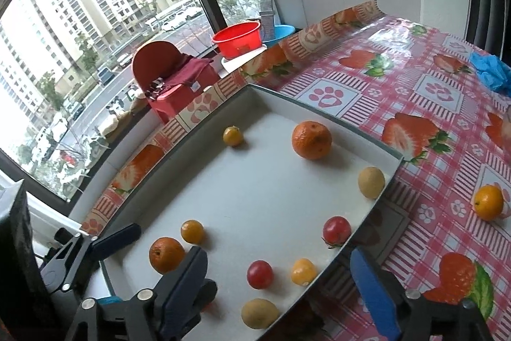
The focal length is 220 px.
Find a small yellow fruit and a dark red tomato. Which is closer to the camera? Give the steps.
Small yellow fruit: at (232, 135), depth ~ 23.7 cm
Dark red tomato: at (259, 273), depth ~ 16.0 cm
Depths: 16.0 < 23.7
Answer: dark red tomato
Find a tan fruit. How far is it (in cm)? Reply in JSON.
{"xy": [259, 313], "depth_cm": 14.1}
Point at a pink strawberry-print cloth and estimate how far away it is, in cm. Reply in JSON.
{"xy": [444, 119], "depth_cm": 20.7}
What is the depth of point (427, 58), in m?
0.272
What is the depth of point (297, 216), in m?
0.194
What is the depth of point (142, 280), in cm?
19.6
